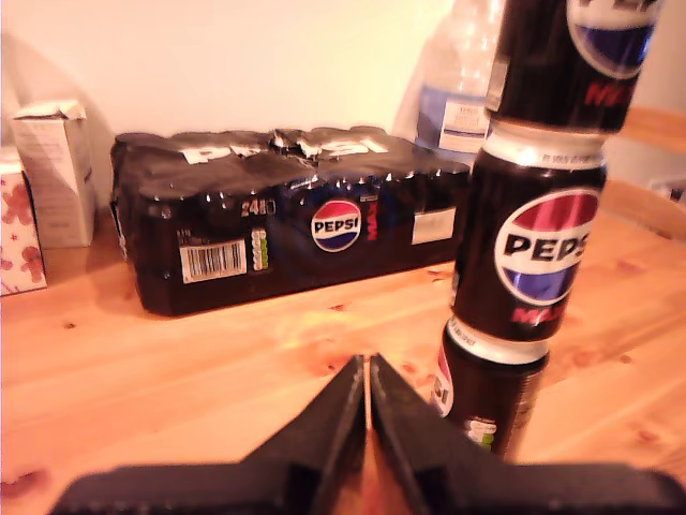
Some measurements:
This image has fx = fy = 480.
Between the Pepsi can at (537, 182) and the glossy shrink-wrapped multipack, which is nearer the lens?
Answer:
The Pepsi can
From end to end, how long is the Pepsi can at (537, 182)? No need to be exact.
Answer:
Approximately 112 mm
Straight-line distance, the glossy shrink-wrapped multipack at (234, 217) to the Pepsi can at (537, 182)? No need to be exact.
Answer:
Approximately 303 mm
